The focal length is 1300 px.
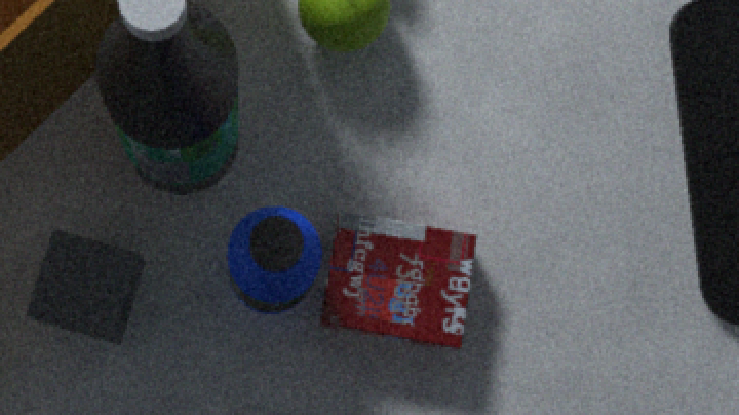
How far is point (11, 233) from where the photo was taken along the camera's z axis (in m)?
0.843

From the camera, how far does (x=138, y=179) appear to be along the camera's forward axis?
857 millimetres

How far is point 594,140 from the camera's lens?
891 millimetres

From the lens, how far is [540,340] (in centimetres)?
86.6
